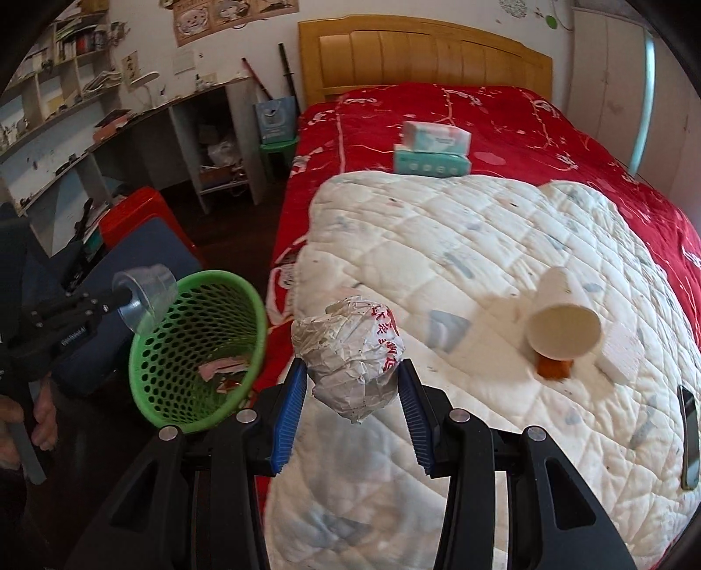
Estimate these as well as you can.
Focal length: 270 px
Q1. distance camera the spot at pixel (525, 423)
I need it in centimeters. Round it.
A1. Around 17 cm.

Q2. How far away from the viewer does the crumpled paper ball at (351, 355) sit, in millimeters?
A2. Around 111 mm.

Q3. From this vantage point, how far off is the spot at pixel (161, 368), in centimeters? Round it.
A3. Around 40 cm.

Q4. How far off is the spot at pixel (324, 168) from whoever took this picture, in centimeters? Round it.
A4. Around 65 cm.

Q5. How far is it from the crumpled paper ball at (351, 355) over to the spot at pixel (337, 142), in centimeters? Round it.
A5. Around 74 cm.

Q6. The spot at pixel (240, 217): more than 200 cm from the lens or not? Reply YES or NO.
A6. NO.

